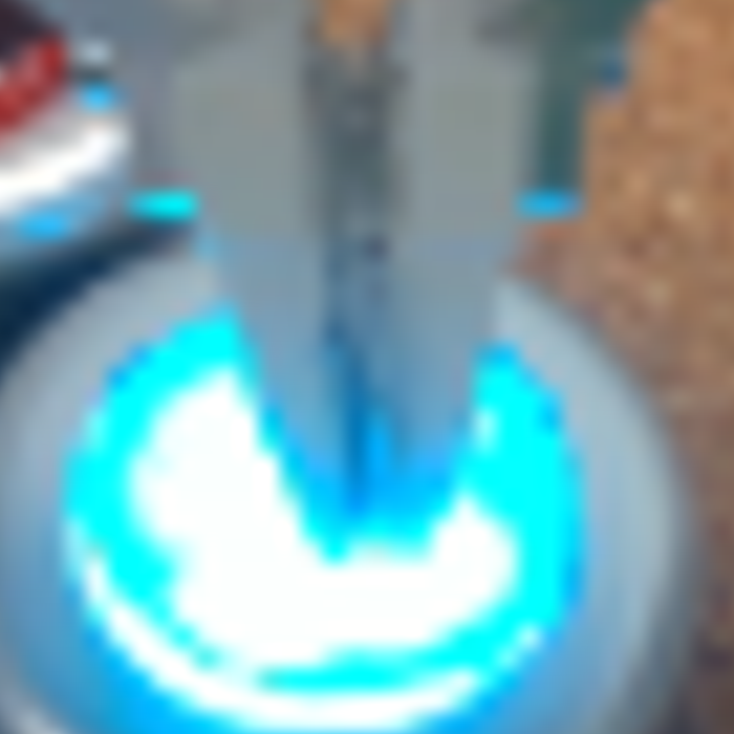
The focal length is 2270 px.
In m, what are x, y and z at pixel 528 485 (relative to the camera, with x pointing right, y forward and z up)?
(0.014, 0.190, -0.010)

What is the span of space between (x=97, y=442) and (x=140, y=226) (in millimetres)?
39

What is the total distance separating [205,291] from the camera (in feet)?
0.67

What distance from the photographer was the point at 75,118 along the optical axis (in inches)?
8.74

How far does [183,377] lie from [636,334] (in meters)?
0.07

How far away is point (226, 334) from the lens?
197mm

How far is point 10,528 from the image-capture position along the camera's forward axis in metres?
0.19

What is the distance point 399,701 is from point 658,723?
0.02m

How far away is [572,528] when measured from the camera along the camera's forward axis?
0.623 feet

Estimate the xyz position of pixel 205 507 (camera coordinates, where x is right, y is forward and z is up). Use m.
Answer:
(-0.013, 0.188, -0.012)

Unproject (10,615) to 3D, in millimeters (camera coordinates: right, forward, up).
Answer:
(-30, 189, -21)

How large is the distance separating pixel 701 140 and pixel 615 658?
96 millimetres

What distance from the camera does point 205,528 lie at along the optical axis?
0.615 ft

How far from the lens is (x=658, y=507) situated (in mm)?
196

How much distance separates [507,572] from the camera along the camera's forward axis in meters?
0.19

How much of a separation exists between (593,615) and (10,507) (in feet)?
0.16

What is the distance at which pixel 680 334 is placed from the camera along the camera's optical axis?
25.2 centimetres

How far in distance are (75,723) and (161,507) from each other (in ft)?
0.06
